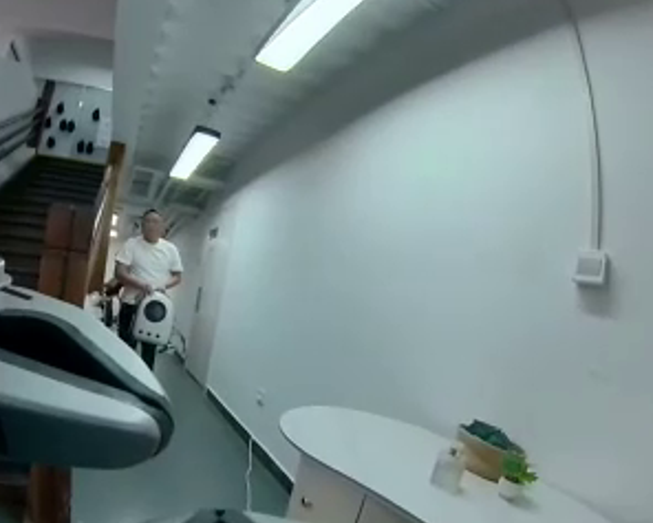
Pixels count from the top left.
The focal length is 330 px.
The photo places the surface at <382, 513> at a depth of 0.63 m.
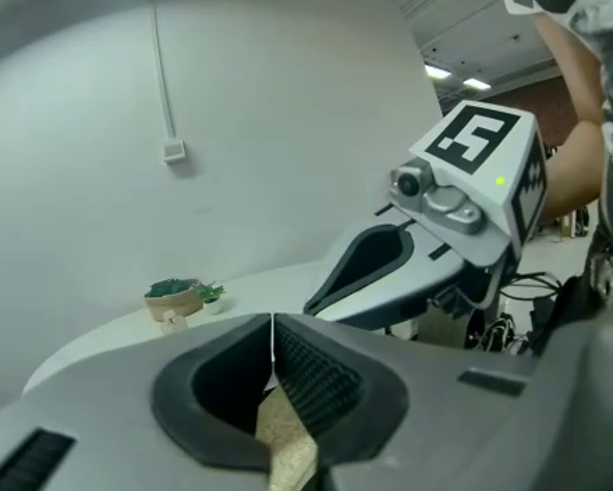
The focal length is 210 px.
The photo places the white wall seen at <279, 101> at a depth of 0.85 m.
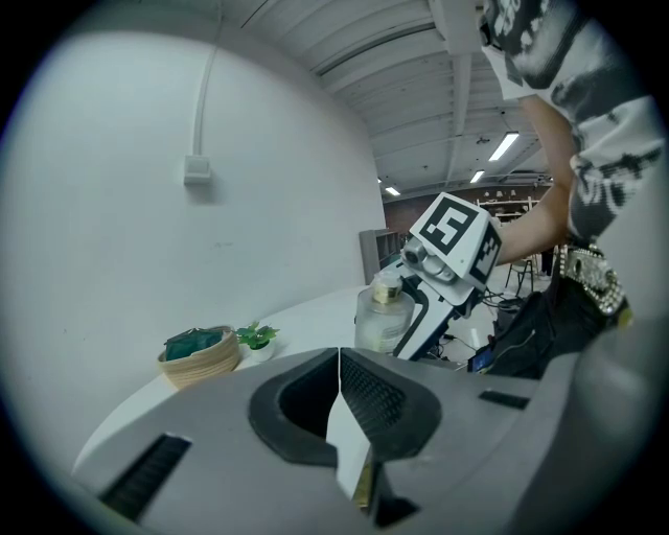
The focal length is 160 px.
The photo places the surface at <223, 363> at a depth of 0.30 m.
